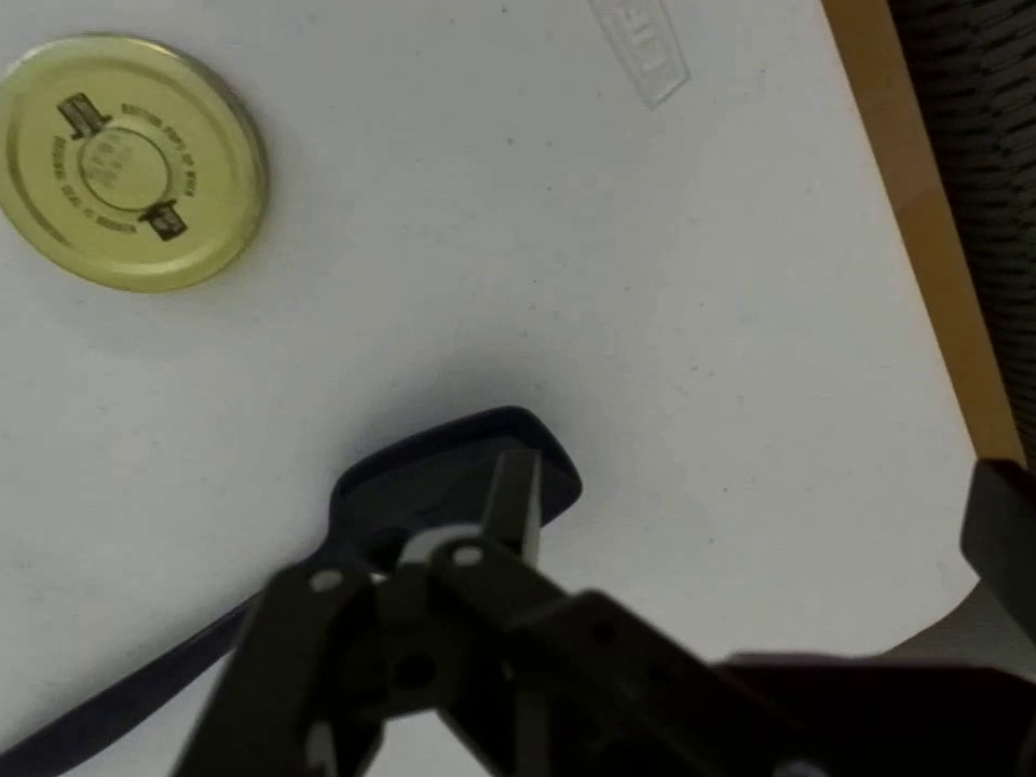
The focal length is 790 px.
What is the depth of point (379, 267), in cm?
25.1
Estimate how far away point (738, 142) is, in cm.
26.1
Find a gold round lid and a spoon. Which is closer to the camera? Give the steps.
Gold round lid: at (122, 149), depth ≈ 21.5 cm
Spoon: at (414, 487), depth ≈ 26.9 cm
Compare the depths: 21.5 < 26.9
Answer: gold round lid
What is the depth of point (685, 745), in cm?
7.2
